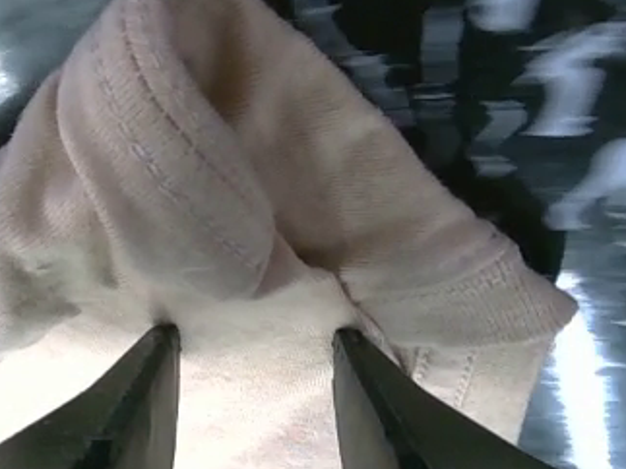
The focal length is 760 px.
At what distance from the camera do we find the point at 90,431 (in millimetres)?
91

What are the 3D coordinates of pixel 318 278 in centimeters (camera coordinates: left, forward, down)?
(-0.1, 12.9, 0.7)

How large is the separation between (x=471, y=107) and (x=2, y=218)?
2.98 inches

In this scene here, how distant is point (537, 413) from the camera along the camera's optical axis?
157 mm

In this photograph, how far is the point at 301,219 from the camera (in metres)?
0.12

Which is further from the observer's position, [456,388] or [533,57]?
[456,388]

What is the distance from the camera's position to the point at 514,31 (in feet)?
0.35

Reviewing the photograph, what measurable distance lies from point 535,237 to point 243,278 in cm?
4.9

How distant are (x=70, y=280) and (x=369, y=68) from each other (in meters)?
0.06

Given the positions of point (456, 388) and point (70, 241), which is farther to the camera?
point (456, 388)

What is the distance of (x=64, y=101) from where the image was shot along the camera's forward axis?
0.11 metres

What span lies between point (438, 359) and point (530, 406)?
29mm

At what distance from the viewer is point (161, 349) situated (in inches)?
5.07

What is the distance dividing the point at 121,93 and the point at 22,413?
92 mm

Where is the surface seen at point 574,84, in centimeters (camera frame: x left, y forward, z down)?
(-3.7, 11.1, -2.1)

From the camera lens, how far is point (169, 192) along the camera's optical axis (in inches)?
4.37

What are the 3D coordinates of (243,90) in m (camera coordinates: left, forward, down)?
(0.011, 0.114, -0.022)

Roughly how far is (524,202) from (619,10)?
0.109 feet

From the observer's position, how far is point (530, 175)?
12.2cm

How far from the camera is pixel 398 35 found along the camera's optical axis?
0.11m
